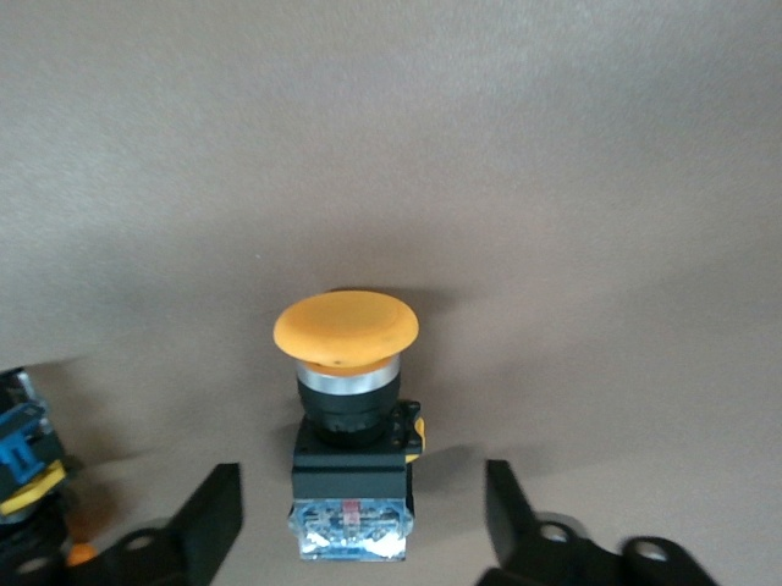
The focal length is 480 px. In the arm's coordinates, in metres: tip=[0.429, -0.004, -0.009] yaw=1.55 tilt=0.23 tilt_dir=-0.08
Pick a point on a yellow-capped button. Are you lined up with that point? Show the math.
Yellow-capped button: at (348, 416)
Where the gripper would land: (365, 477)
Gap right in the picture ≈ -0.001 m
Gap up in the picture ≈ 0.041 m
Picture right, in the arm's axes = (cos(yaw), sin(yaw)) = (cos(1.55), sin(1.55)) = (0.021, 1.000)
Picture up, in the arm's axes = (-sin(yaw), cos(yaw)) = (-1.000, 0.021)
Move = gap right × picture right + gap up × picture up = -0.001 × (0.021, 1.000) + 0.041 × (-1.000, 0.021) = (-0.041, 0.000) m
Target = tip + move = (0.429, -0.004) + (-0.041, 0.000) = (0.388, -0.004) m
Length of the move = √((-0.041)² + 0.000²) = 0.041 m
Lined up (within 0.02 m)? 0.041 ≥ 0.02, so no
